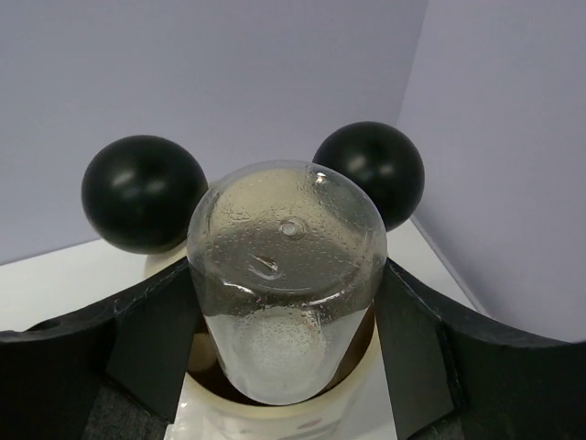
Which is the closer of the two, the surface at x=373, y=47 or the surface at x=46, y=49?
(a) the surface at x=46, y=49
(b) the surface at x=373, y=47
(a)
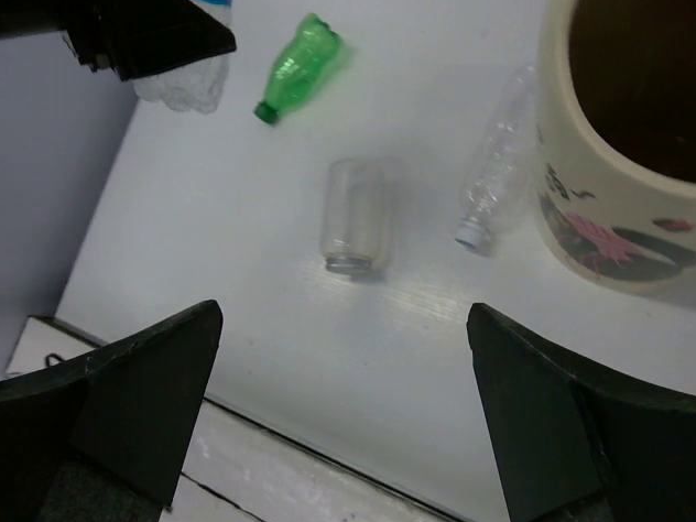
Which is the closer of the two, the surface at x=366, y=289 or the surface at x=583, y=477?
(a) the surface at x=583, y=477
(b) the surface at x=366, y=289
(a)
